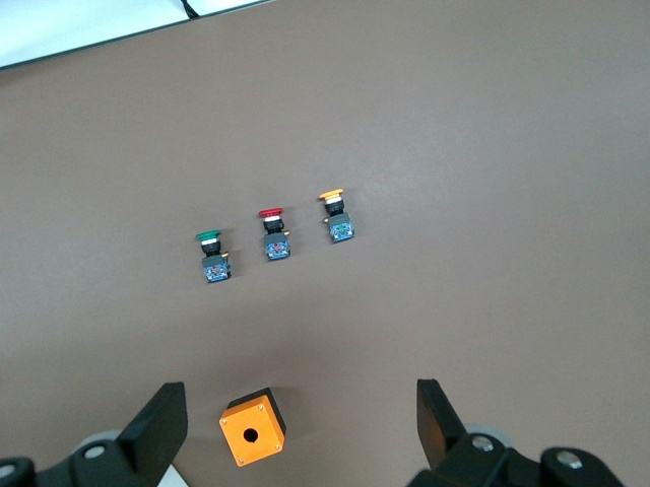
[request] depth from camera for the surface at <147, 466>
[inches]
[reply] 4.6 inches
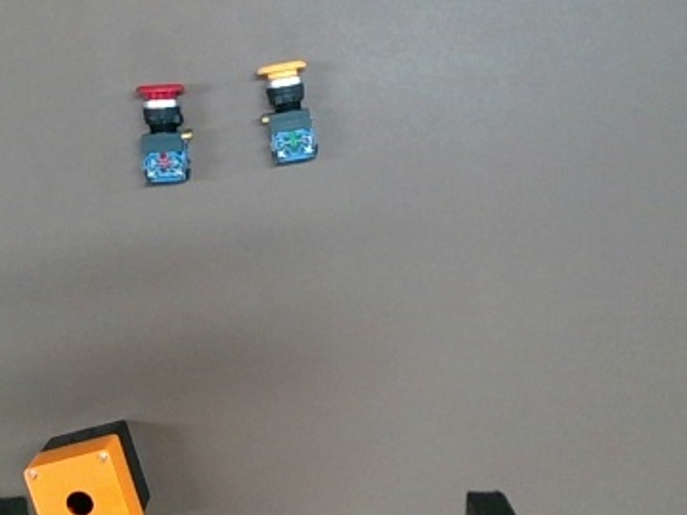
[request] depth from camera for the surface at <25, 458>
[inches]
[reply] 25.1 inches
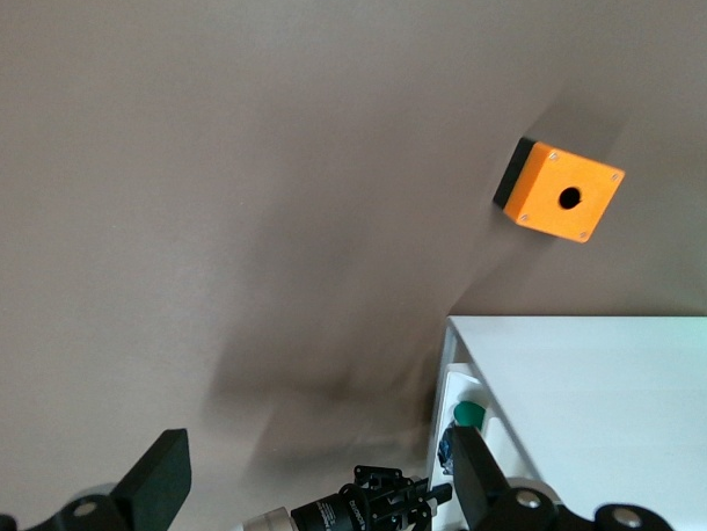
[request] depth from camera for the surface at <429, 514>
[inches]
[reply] 15.8 inches
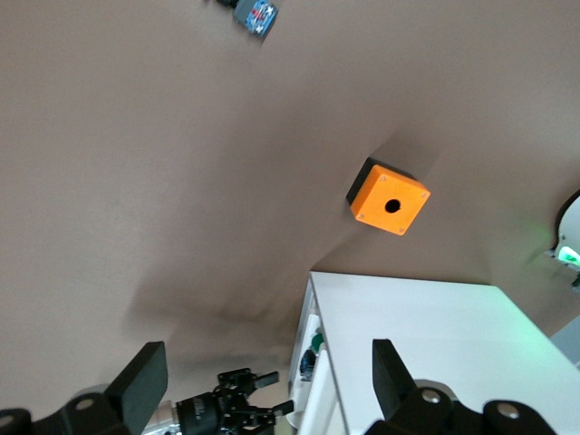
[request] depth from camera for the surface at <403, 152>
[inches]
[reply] 19.5 inches
